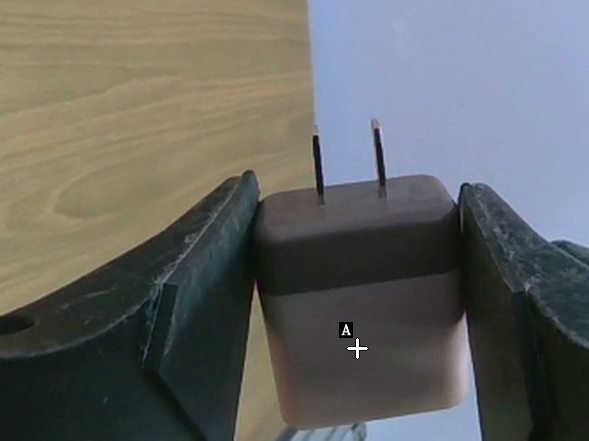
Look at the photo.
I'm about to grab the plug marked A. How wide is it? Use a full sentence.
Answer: In reality, the plug marked A is 1.5 inches wide.
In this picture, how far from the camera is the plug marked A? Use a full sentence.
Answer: The camera is separated from the plug marked A by 5.3 inches.
